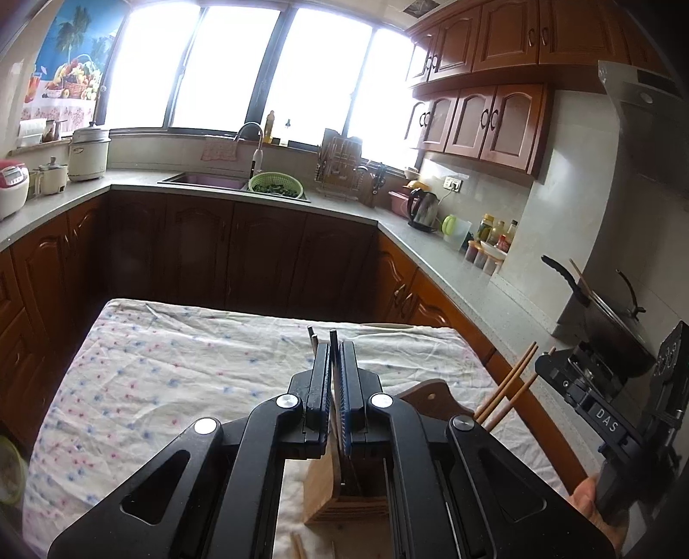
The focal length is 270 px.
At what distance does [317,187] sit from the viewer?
1604mm

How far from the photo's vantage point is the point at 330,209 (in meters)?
1.26

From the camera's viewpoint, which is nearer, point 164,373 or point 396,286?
point 164,373

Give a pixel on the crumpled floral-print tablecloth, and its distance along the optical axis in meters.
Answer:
(172, 373), 0.311 meters

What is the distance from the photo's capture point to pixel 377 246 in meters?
1.27

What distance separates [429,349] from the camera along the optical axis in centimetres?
51.5

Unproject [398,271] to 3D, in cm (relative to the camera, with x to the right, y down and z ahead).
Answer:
(27.8, -4.3, 107.5)

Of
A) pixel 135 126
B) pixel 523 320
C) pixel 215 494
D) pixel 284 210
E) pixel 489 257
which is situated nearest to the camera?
pixel 215 494

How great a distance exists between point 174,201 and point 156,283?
47.2cm

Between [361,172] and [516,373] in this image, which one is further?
[361,172]

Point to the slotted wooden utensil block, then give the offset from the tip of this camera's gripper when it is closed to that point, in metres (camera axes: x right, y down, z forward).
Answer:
[336, 490], offset (0.003, 0.100, 0.002)

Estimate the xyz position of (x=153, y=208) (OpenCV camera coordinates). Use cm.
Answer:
(-85.9, -35.4, 103.7)

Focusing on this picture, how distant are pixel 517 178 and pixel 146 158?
2166 mm

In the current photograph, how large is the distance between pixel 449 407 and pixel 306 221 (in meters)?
1.14

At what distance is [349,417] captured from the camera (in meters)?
0.08

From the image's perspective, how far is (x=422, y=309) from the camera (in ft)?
2.92

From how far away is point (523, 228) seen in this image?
2.591 ft

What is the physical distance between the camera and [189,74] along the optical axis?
4.158ft

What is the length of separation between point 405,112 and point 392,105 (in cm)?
13.9
